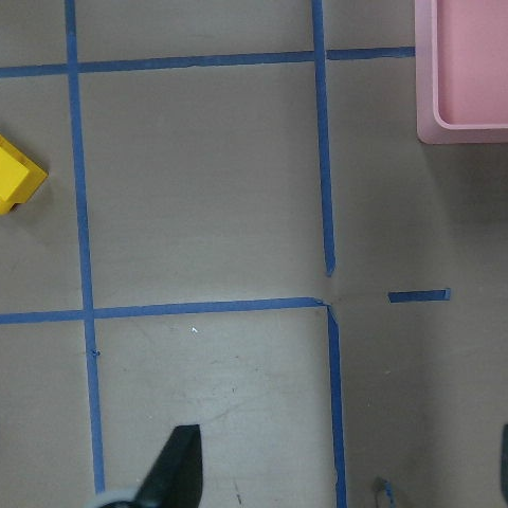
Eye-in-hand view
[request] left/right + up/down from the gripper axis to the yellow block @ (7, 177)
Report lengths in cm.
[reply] Aligning the claw with the yellow block @ (7, 177) in the gripper's own frame takes 29.7 cm to the left and 9.6 cm up.
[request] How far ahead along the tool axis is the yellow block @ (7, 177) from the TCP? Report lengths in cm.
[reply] About 29.7 cm along the axis.
